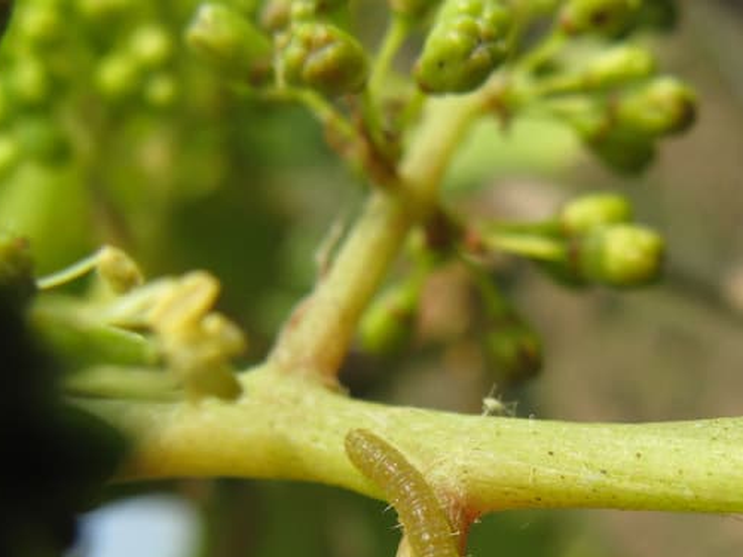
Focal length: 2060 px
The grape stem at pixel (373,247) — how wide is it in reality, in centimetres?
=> around 0.2cm
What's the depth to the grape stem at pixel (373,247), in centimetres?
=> around 7.7cm
